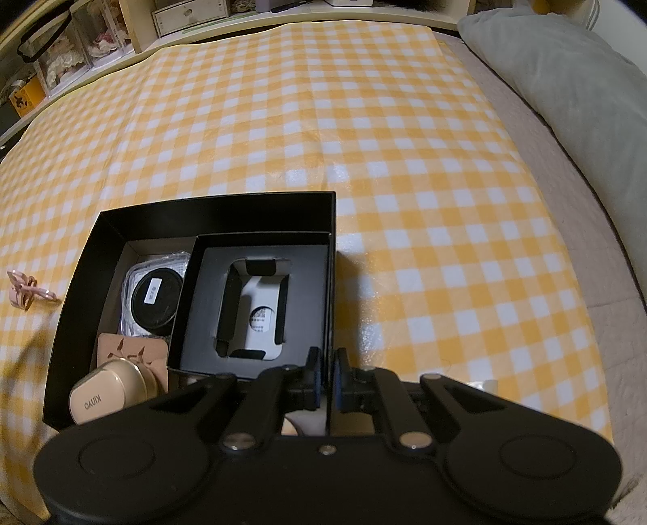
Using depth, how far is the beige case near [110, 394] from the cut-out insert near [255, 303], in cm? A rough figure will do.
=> About 12 centimetres
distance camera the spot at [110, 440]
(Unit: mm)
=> About 45 millimetres
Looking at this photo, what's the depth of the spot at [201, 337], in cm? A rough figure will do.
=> About 18 centimetres
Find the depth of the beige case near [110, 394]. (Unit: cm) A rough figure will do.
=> About 14 centimetres
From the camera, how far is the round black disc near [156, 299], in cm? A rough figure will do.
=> About 19 centimetres
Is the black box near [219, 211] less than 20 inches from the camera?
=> Yes
